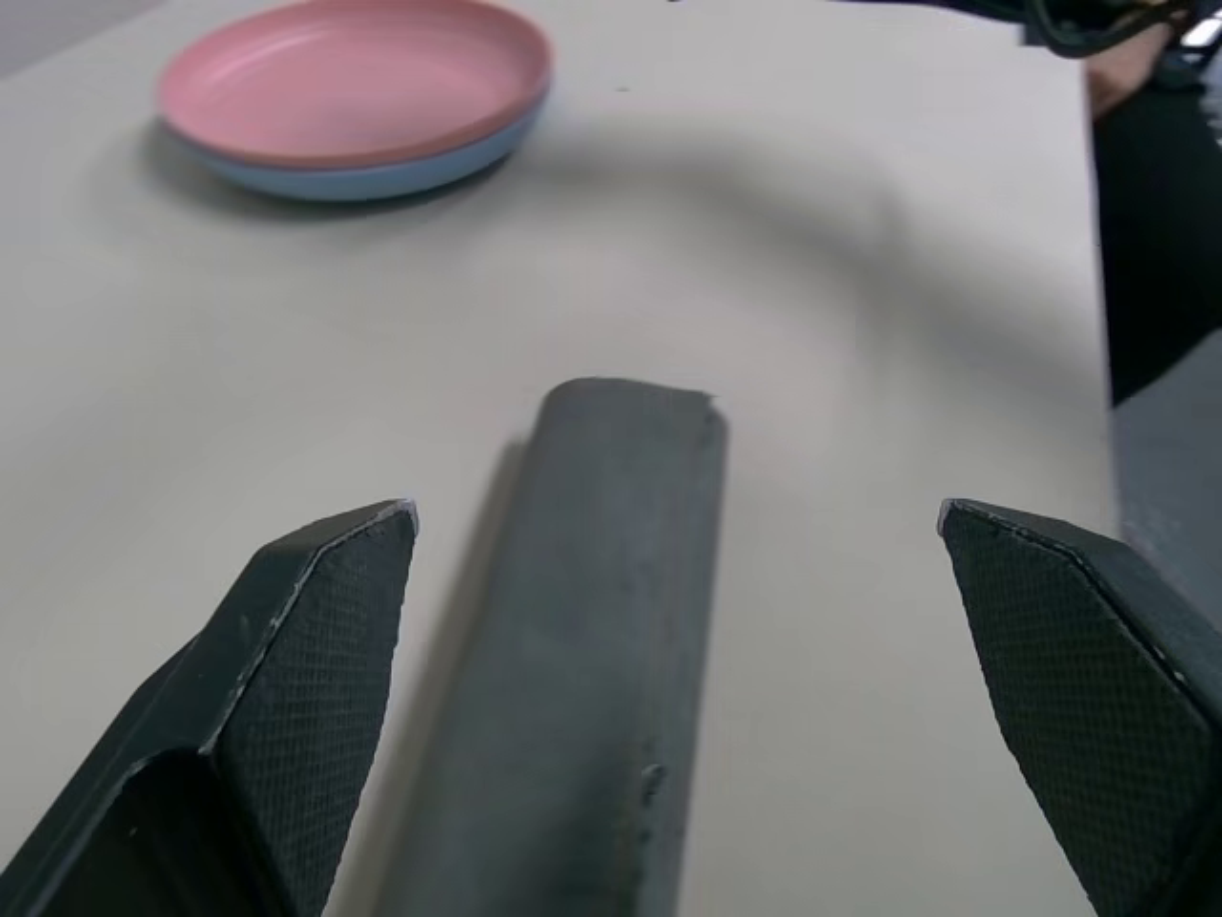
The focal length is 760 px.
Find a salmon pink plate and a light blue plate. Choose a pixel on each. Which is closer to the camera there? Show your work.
Salmon pink plate: at (325, 85), depth ≈ 39.7 cm
Light blue plate: at (413, 176), depth ≈ 32.0 cm
Depths: 32.0 < 39.7
Closer to the camera: light blue plate
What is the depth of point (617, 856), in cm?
13.6
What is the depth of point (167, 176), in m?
0.35
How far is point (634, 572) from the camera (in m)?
0.18
